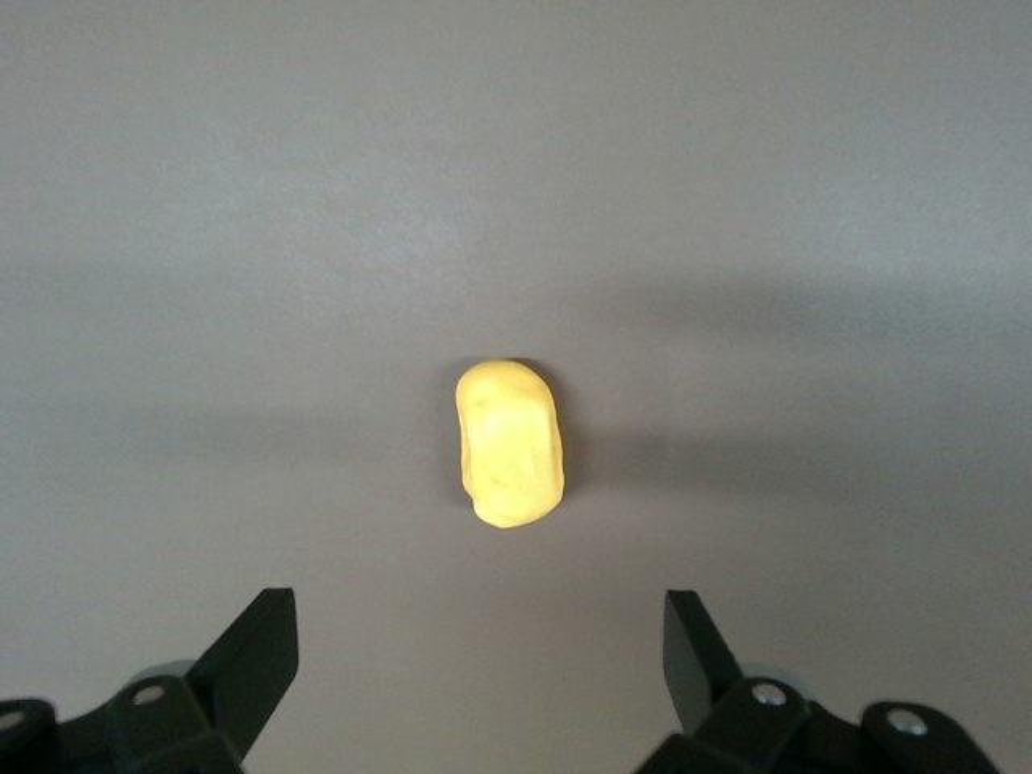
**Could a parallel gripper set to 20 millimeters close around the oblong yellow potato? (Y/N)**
N

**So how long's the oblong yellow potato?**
85 millimeters

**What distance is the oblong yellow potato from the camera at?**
312 millimeters

